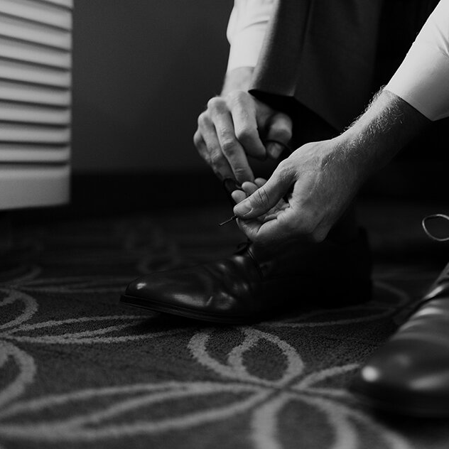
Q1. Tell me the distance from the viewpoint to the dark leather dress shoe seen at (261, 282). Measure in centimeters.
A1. Approximately 103.2 cm.

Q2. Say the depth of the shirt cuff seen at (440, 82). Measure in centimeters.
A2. Close to 96.0 cm.

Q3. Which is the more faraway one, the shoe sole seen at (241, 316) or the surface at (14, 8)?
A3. The surface at (14, 8) is farther.

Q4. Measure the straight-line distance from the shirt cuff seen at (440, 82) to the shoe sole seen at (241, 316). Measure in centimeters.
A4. About 32.5 cm.

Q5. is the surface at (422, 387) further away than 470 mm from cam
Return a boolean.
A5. True

